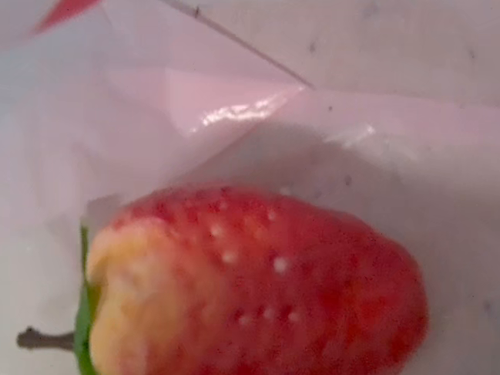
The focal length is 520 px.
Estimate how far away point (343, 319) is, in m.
0.105
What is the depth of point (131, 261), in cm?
10.1
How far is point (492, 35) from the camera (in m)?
0.124
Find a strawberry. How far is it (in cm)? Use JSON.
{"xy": [250, 305], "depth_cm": 9.9}
